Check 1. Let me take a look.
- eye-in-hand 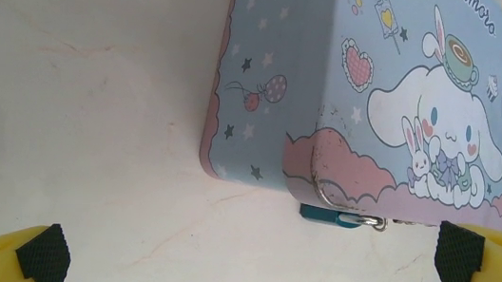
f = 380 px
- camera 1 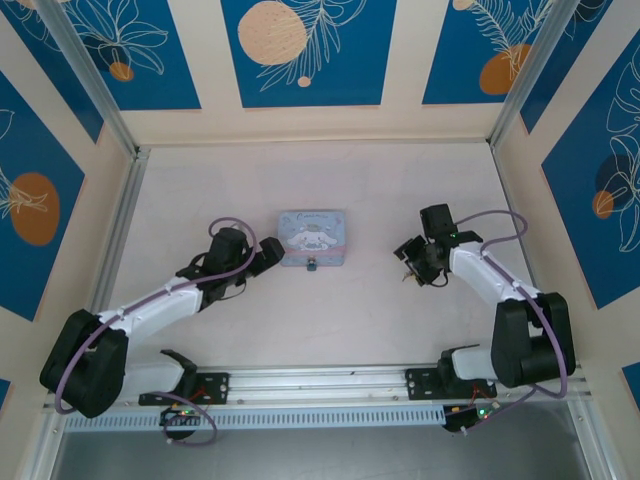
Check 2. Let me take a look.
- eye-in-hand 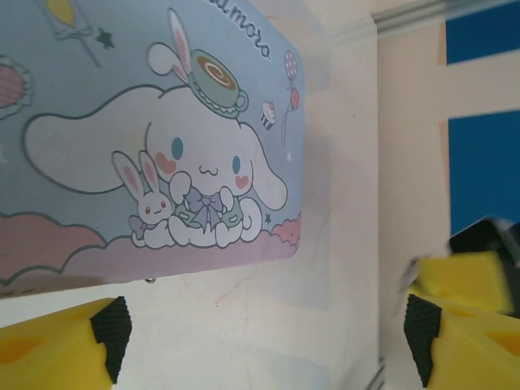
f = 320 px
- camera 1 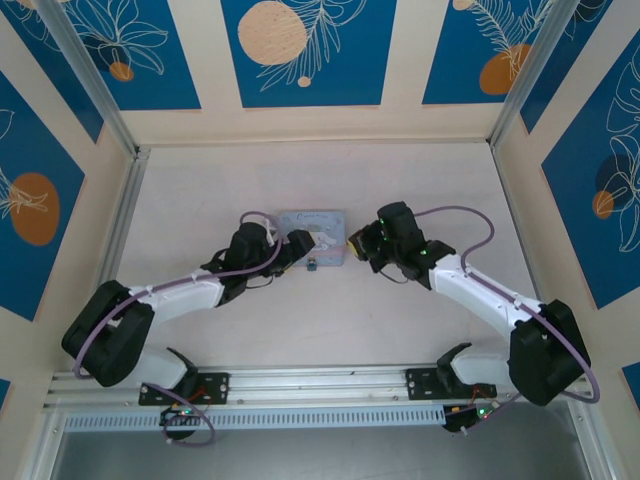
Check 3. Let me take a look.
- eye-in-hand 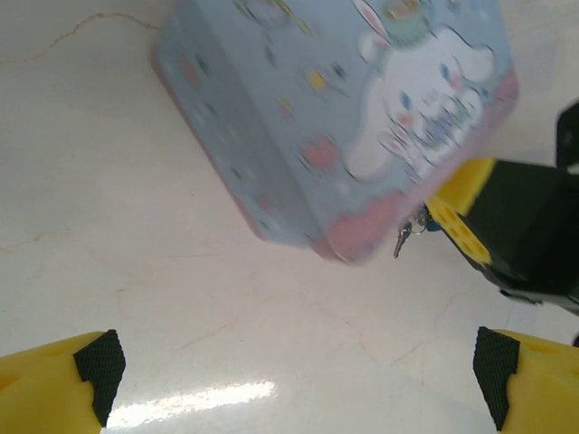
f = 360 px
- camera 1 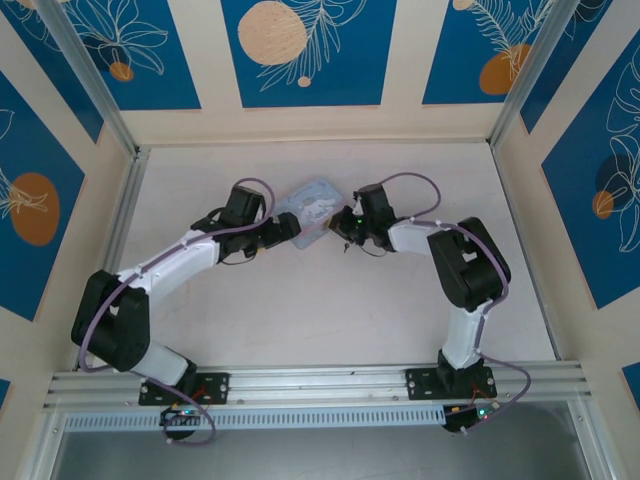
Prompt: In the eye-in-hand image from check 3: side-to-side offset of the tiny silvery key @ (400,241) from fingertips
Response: 3.2 inches right, approximately.

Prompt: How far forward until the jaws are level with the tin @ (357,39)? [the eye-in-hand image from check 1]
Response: Around 2.4 inches forward.

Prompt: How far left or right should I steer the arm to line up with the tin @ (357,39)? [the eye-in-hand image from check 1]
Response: 1.5 inches right, more or less.

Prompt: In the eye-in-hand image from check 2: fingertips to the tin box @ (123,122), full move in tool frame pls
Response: Should be 1.8 inches left, 1.9 inches up and 1.2 inches forward.

